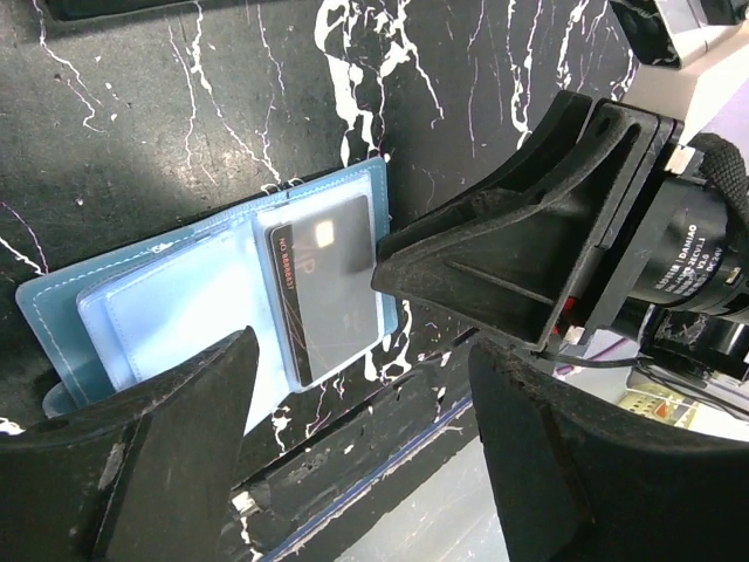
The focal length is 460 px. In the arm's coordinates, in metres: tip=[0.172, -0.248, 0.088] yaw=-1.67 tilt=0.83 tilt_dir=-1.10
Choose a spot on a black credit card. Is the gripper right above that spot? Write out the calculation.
Black credit card: at (323, 252)
Spot straight below the gripper: (260, 279)
Gap right in the picture: about 0.032 m
Gap up in the picture: about 0.004 m
Picture right, in the arm's axes = (cos(yaw), sin(yaw)) = (cos(-1.67), sin(-1.67)) = (-0.099, -0.995)
Picture up, in the arm's axes = (-sin(yaw), cos(yaw)) = (0.995, -0.099)
Move = gap right * picture right + gap up * picture up = 0.032 * (-0.099, -0.995) + 0.004 * (0.995, -0.099) = (0.001, -0.032) m
Goal = tip + move = (0.172, -0.248) + (0.001, -0.032) = (0.173, -0.280) m
Distance to move = sqrt(0.001^2 + (-0.032)^2) = 0.032 m
Lined up (within 0.02 m)? 0.032 >= 0.02, so no
